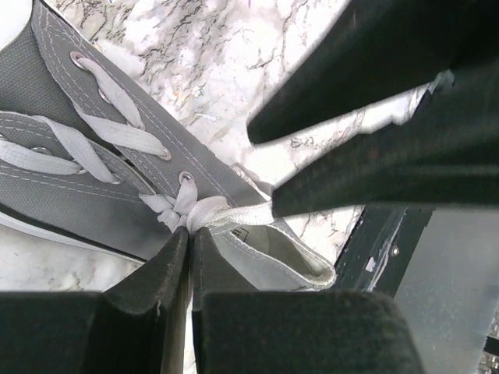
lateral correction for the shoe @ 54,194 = left
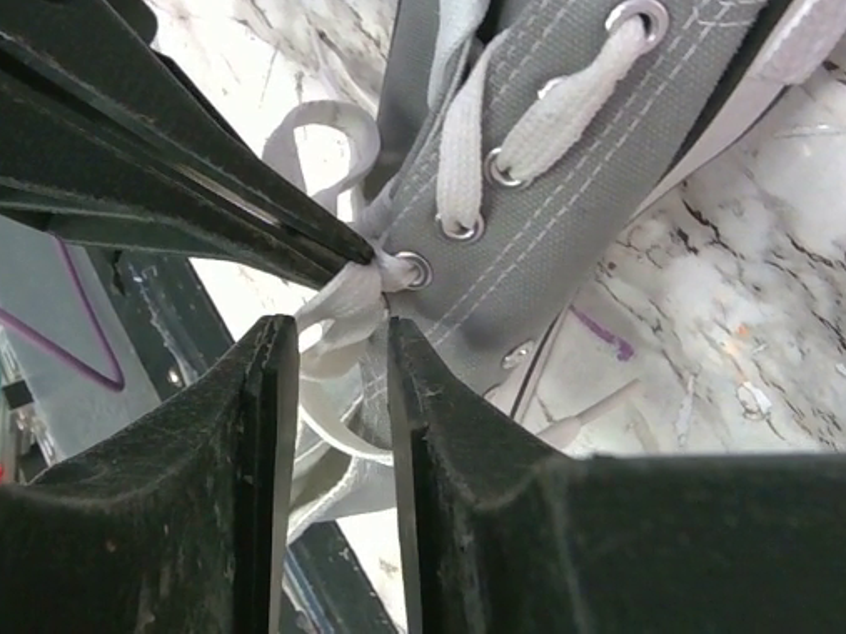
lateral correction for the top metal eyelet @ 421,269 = right
